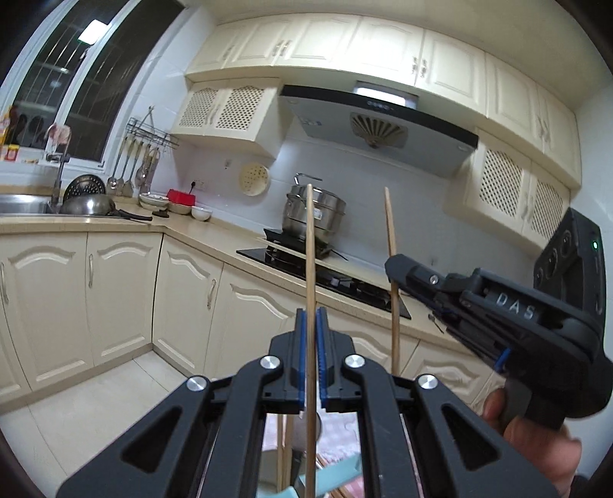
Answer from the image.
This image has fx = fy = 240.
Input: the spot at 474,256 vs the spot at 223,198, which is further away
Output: the spot at 223,198
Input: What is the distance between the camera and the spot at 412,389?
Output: approximately 0.067 m
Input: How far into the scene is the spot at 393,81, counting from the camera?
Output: approximately 0.820 m
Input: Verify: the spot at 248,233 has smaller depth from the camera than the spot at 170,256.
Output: no
